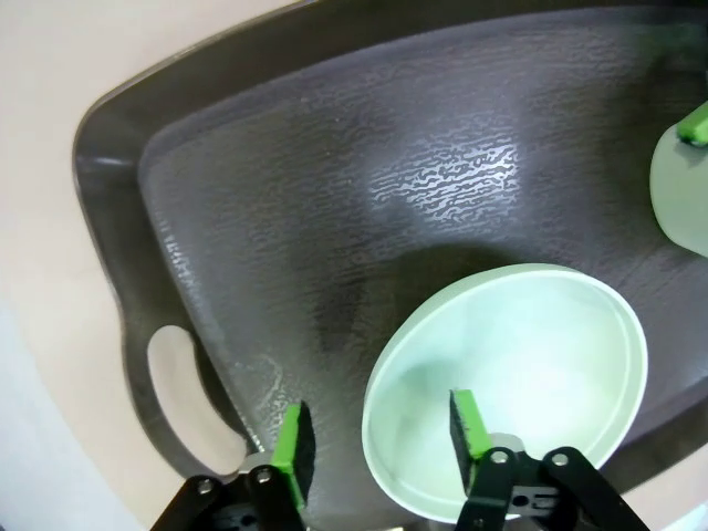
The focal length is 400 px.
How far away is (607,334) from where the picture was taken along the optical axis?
5.81 inches

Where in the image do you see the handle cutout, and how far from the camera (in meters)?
[181, 375], 0.180 meters

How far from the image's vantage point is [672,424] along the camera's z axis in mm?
202

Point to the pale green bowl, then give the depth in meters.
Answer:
[530, 364], 0.160 meters

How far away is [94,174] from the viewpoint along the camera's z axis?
0.433 ft

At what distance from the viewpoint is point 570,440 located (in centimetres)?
15.4

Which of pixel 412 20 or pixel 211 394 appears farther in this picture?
pixel 211 394

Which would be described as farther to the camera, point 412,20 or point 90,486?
point 90,486

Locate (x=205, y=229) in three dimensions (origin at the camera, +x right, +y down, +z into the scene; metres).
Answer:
(-0.059, -0.019, 0.160)

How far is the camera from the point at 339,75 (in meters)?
0.15

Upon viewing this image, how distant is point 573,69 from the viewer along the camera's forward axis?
148mm

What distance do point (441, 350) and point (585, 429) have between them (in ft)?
0.27

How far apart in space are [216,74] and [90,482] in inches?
9.97

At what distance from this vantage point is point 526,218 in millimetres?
165

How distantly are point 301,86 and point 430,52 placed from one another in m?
0.06

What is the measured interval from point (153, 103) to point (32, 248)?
102mm

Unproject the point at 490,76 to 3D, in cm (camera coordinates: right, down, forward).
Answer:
(6.1, -8.4, 14.9)

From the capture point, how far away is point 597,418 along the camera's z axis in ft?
0.49
